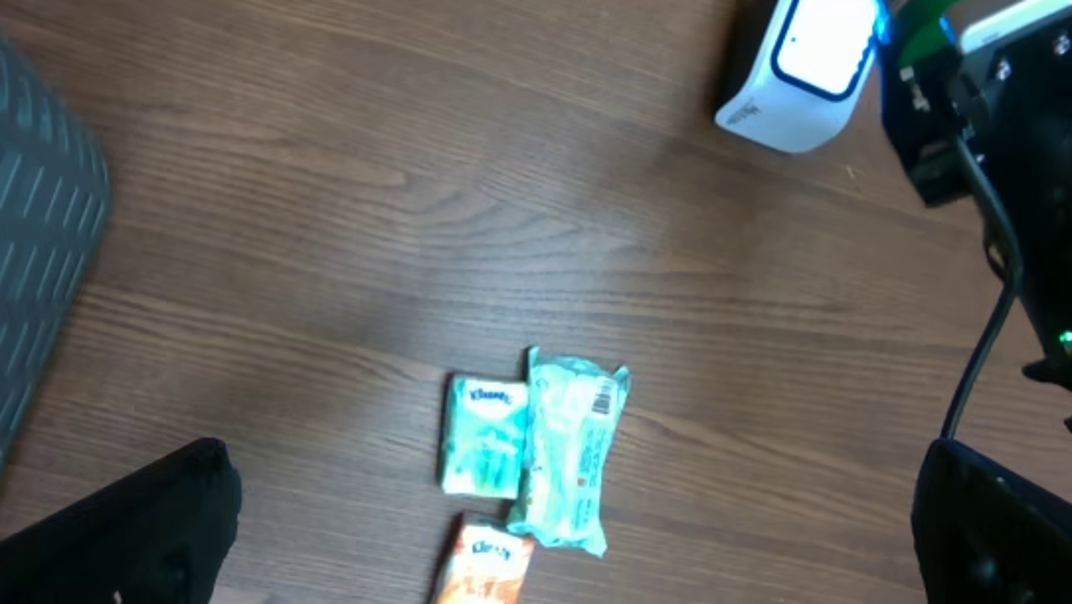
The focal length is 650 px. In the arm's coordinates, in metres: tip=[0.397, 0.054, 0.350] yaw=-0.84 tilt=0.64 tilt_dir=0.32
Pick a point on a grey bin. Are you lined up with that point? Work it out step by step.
Grey bin: at (12, 185)
Where the gripper would land if lowered straight down: (396, 358)
Offset right in the image ≈ -0.168 m
Offset up in the image ≈ 0.078 m
Image right, in the arm's axes = (cos(yaw), sin(yaw)) = (cos(-0.84), sin(-0.84)) = (0.667, -0.745)
Image up, in the arm's axes = (-sin(yaw), cos(yaw)) = (0.745, 0.667)
Move = offset right * image right + offset up * image up = -0.168 * (0.667, -0.745) + 0.078 * (0.745, 0.667) = (-0.054, 0.177) m
New position = tip + move = (0.397, 0.054) + (-0.054, 0.177) = (0.343, 0.231) m
Distance to move = sqrt((-0.054)^2 + 0.177^2) = 0.185 m
Lined up (within 0.02 m)? 0.185 >= 0.02, so no
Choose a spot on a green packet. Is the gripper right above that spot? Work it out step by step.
Green packet: at (578, 395)
Where the gripper would land if lowered straight down: (396, 358)
Offset right in the image ≈ 0.122 m
Offset up in the image ≈ -0.025 m
Image right, in the arm's axes = (cos(yaw), sin(yaw)) = (cos(-0.84), sin(-0.84)) = (0.667, -0.745)
Image up, in the arm's axes = (-sin(yaw), cos(yaw)) = (0.745, 0.667)
Move = offset right * image right + offset up * image up = 0.122 * (0.667, -0.745) + (-0.025) * (0.745, 0.667) = (0.063, -0.108) m
New position = tip + move = (0.397, 0.054) + (0.063, -0.108) = (0.460, -0.054) m
Distance to move = sqrt(0.063^2 + (-0.108)^2) = 0.125 m
Lined up (within 0.02 m)? 0.125 >= 0.02, so no
